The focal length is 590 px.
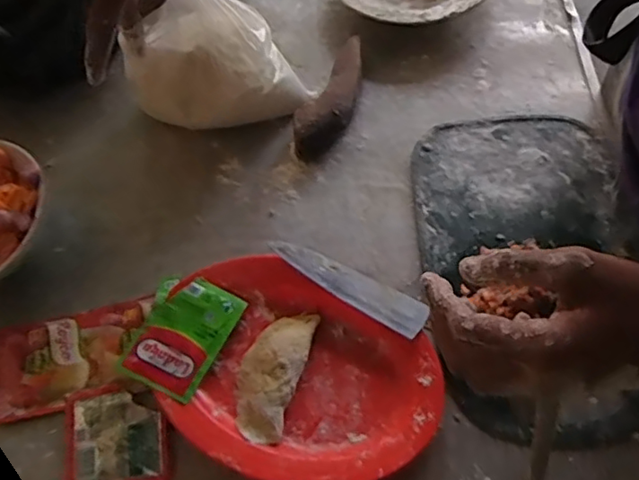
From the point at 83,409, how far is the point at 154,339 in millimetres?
72

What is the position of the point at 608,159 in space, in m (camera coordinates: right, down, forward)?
(0.271, -0.075, 0.536)

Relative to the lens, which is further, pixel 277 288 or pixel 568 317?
pixel 277 288

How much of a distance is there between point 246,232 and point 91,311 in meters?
0.144

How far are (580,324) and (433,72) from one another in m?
0.398

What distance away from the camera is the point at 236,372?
47.2 cm

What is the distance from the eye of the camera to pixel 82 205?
22.28 inches

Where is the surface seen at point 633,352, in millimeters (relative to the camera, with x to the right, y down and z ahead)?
(155, 56, 281)

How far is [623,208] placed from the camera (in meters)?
0.440

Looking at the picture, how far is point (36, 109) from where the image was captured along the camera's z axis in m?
0.642

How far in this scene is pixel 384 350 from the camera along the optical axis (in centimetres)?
46.3

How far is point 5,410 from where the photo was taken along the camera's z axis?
1.541 ft

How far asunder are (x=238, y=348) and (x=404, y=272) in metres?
0.151

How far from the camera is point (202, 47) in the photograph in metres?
0.516

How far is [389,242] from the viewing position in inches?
20.40

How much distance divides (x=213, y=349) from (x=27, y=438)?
151mm

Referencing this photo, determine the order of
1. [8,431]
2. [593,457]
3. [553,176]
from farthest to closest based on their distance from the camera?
[553,176]
[8,431]
[593,457]

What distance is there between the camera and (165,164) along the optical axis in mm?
584

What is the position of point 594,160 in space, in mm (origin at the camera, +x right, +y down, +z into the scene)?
(258, -75, 537)

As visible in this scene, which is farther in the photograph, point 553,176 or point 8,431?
point 553,176

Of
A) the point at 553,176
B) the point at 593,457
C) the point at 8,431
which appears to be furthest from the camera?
the point at 553,176

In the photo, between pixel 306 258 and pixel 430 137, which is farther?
pixel 430 137

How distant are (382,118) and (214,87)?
16.7cm
